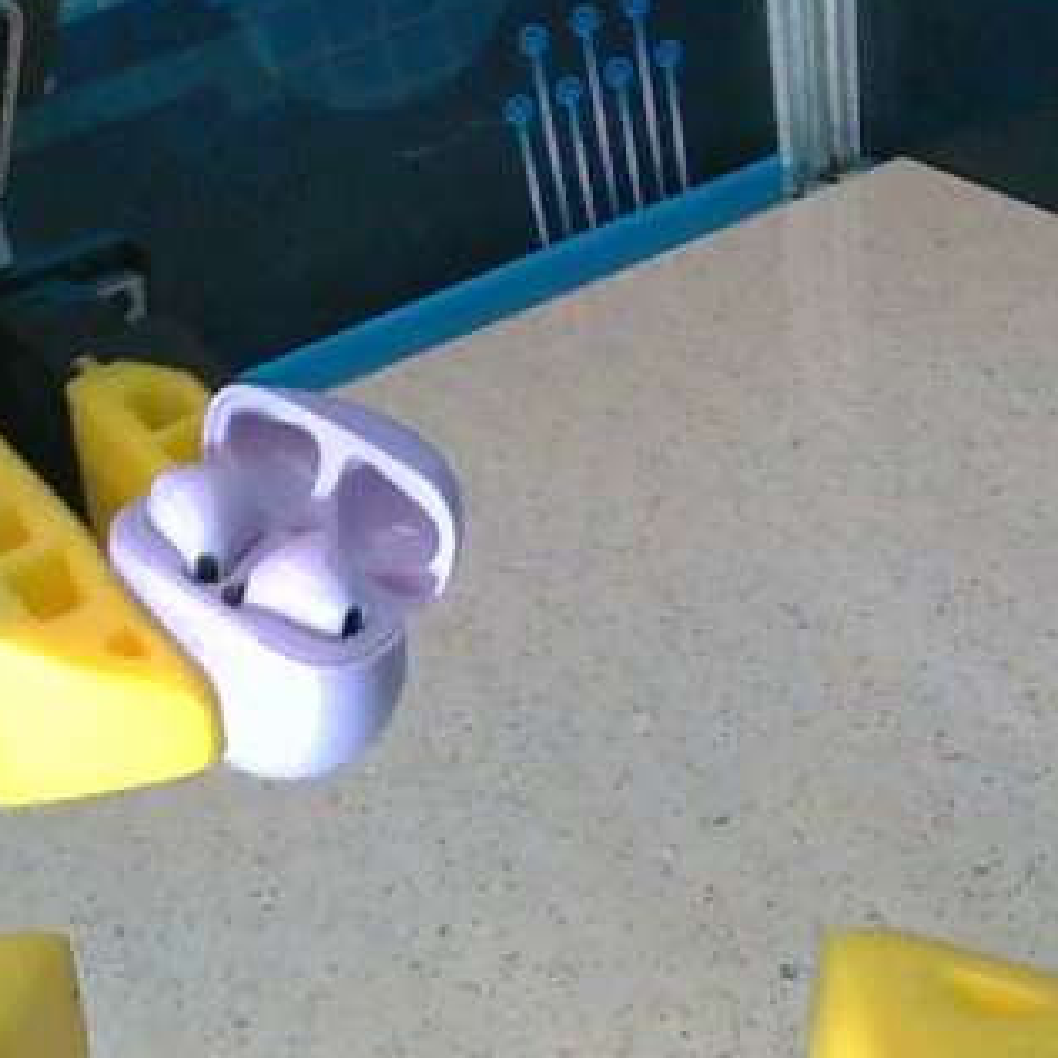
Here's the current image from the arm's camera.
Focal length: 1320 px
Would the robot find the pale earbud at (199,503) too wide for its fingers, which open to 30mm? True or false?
False
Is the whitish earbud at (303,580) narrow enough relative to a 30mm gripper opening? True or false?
True
